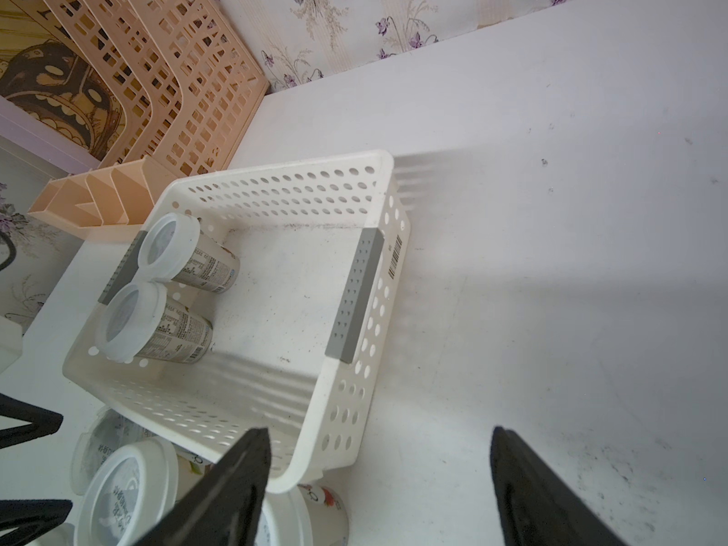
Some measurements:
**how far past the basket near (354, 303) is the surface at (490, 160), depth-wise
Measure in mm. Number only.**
92

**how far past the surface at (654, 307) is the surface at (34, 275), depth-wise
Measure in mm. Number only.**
410

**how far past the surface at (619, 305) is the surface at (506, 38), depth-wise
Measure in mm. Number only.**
159

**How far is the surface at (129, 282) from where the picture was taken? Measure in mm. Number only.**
318

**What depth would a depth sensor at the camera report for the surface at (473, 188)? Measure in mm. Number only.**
280

